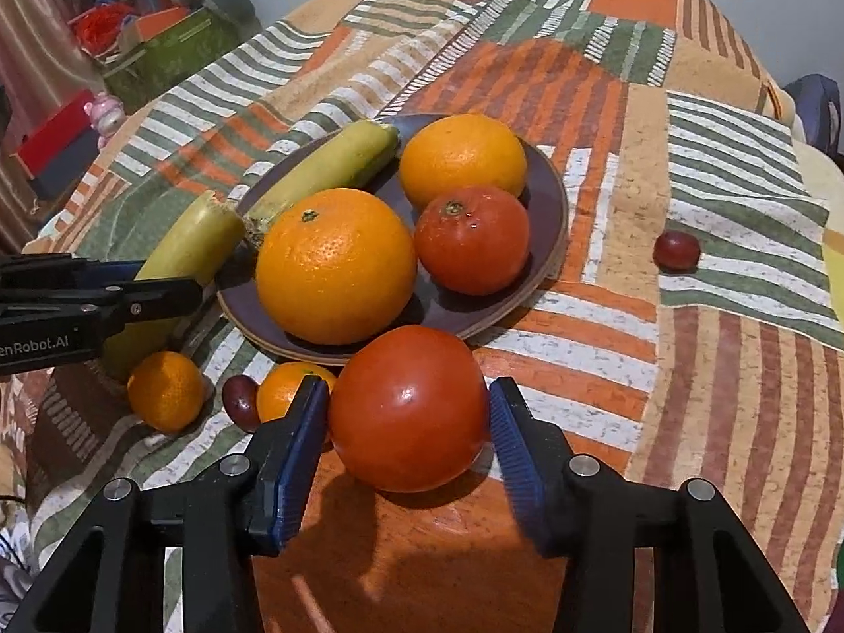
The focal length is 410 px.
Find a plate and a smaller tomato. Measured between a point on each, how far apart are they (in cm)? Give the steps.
Plate: at (448, 311), depth ~ 17.2 cm
Smaller tomato: at (474, 234), depth ~ 15.1 cm
Gap in the image plane ~ 3.1 cm
Depth gap = 17.2 - 15.1 = 2.1 cm
Total distance = sqrt(gap in the image plane**2 + depth gap**2) = sqrt(3.1**2 + 2.1**2) = 3.7 cm
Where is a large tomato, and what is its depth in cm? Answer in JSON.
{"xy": [408, 404], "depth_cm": 10.4}
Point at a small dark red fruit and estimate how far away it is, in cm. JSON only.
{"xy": [675, 252], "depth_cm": 17.5}
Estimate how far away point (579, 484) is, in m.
0.068
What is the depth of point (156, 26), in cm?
104.9
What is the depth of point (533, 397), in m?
0.146
